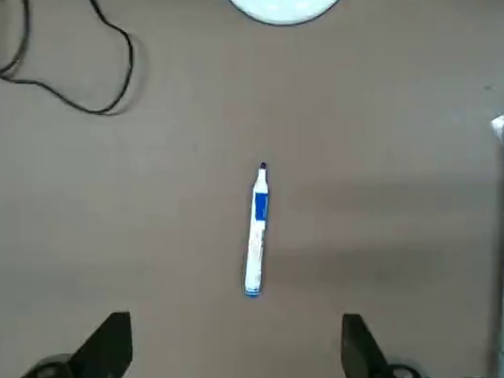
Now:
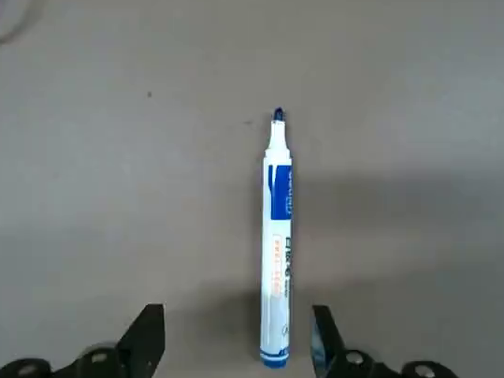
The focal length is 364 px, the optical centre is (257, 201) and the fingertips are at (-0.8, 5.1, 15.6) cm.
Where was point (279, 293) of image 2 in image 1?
[258, 255]
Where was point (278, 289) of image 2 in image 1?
[258, 253]
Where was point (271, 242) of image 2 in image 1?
[254, 230]
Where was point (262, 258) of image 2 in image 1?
[250, 237]
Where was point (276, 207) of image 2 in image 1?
[258, 213]
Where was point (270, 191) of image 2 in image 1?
[255, 205]
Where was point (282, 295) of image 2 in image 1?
[260, 256]
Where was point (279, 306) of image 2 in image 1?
[257, 262]
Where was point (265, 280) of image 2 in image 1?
[251, 248]
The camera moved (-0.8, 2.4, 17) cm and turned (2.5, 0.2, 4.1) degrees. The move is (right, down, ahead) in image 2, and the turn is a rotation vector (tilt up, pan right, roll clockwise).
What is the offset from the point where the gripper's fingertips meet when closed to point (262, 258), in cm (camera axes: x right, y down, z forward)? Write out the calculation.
Match in image 1: (250, 237)
Lens distortion: small, but the shift is too small to rely on once the turn is undone
Estimated depth ~ 19.1 cm
Right of the camera = (x - centre x) * depth / focal length = (262 - 257) * 19.1 / 364 = 0.3 cm
Down from the camera = (y - centre y) * depth / focal length = (258 - 201) * 19.1 / 364 = 3.0 cm
From the fingertips = (right, down, depth) - fingertips = (0.3, 3.0, 19.1) - (-0.8, 5.1, 15.6) = (1.1, -2.1, 3.5) cm
Would the fingertips close on that exact spot? no
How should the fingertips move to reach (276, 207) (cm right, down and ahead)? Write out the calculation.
Match in image 1: (258, 213)
Lens distortion: small
Corrected for the turn = (258, 213) rotated by (-2.5, -0.2, -4.1) degrees = (258, 229)
Shift in y = 229 - 207 = 22 px
Pixels from centre = 229 - 201 = 28 px
Depth = (focal length * move down - pixels from centre * move ahead) / shift = (364 * 2.4 - 28 * 17) / 22 = (873.6 - 476) / 22 = 397.6 / 22 = 18.1 cm
Right of the camera = (x - centre x) * depth / focal length = (276 - 257) * 18.1 / 364 = 0.9 cm
Down from the camera = (y - centre y) * depth / focal length = (207 - 201) * 18.1 / 364 = 0.3 cm
From the fingertips = (right, down, depth) - fingertips = (0.9, 0.3, 18.1) - (-0.8, 5.1, 15.6) = (1.7, -4.8, 2.5) cm
Would the fingertips close on that exact spot? no
